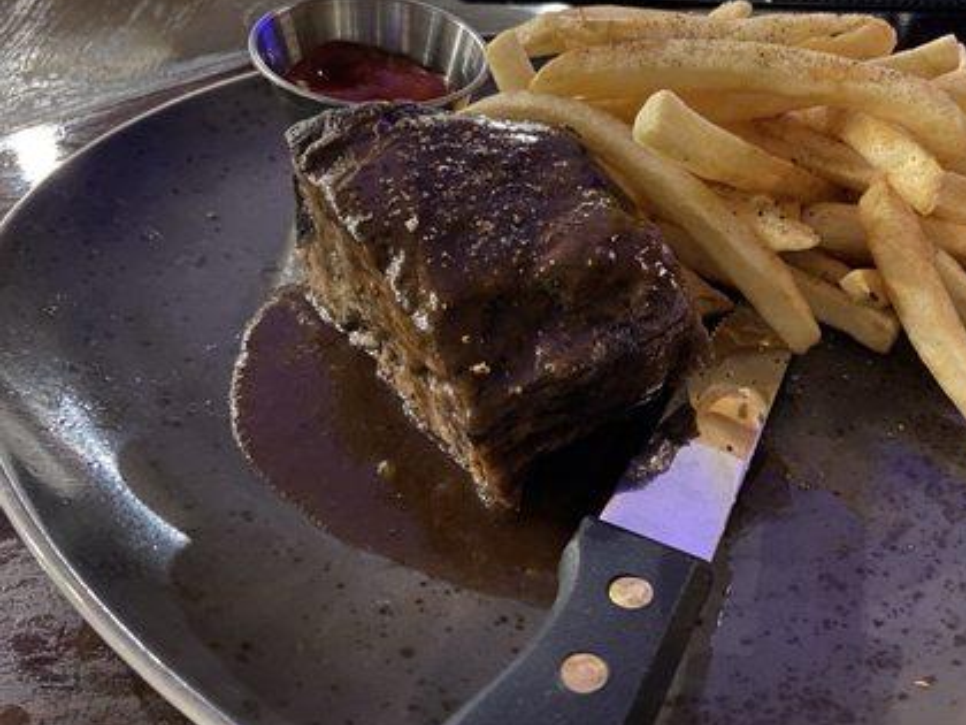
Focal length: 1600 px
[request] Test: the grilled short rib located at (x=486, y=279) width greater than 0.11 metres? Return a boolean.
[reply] False
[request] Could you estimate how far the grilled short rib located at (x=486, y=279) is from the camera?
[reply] Approximately 12.7 inches.
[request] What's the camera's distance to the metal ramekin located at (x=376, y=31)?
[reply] Approximately 17.6 inches.
